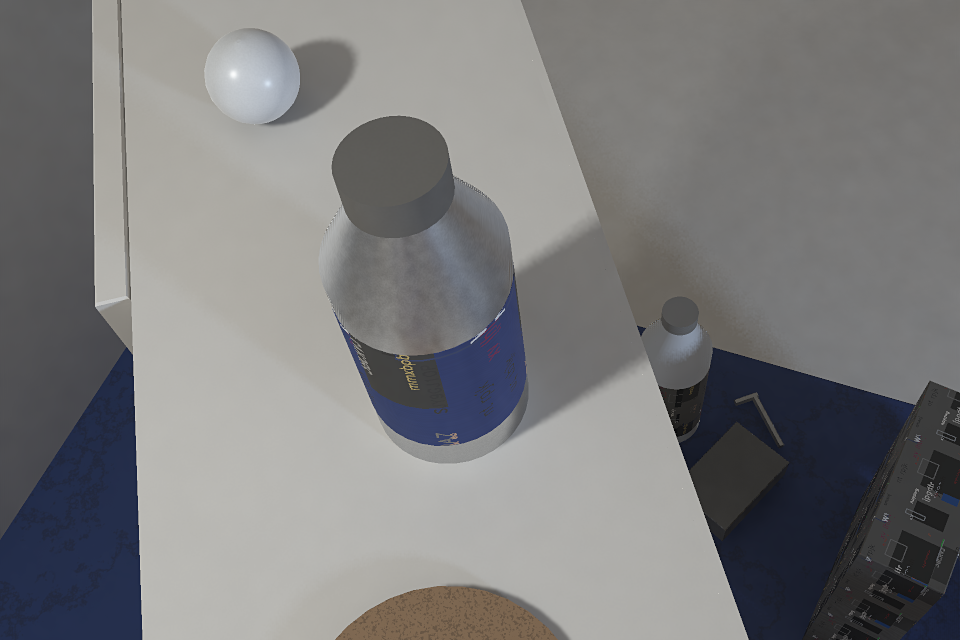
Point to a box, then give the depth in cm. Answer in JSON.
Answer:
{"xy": [735, 478], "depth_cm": 92.4}

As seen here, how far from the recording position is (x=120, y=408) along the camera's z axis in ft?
3.487

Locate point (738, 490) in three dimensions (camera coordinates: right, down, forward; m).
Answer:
(0.235, 0.155, 0.918)

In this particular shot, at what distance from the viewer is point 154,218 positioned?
0.421 metres

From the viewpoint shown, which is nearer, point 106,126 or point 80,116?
point 106,126

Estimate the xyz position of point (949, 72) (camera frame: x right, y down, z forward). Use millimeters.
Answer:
(1043, -550, 2246)

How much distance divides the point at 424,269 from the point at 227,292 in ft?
0.512

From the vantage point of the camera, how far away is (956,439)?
71.5cm

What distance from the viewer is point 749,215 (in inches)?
82.56

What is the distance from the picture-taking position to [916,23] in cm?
233.3

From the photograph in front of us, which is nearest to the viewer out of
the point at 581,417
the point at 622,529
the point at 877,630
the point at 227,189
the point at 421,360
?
the point at 421,360

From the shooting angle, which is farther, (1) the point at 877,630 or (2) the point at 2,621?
(2) the point at 2,621

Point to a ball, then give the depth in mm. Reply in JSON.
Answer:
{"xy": [252, 76], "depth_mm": 412}

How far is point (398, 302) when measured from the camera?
270 millimetres

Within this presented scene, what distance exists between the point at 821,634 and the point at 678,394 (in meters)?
0.229

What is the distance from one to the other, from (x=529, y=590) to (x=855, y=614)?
1.755 feet

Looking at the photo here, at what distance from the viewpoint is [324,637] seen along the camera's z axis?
322 mm

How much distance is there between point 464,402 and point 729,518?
2.140 feet

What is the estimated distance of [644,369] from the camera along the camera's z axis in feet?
1.183
